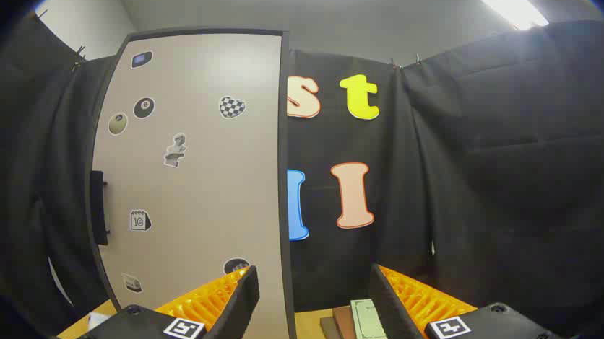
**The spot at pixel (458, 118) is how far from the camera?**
Approximately 64.3 cm.

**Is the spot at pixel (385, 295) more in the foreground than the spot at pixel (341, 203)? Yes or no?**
yes

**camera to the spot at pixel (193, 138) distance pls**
The spot at pixel (193, 138) sits about 35.9 cm away.

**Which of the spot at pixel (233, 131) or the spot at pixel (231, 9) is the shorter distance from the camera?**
The spot at pixel (233, 131) is closest.

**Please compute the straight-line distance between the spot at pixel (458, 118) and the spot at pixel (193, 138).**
Roughly 78.7 cm in a straight line.

